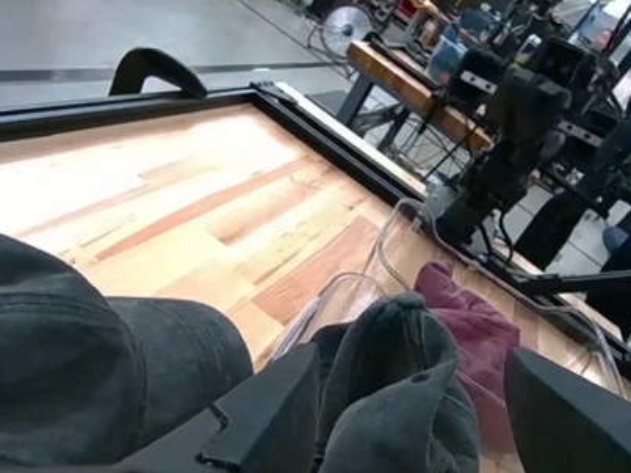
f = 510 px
(1) Am I, at my fingertips, closer than 10 centimetres to the loose grey hat seen at <2, 359>?
A. Yes
B. No
Solution: B
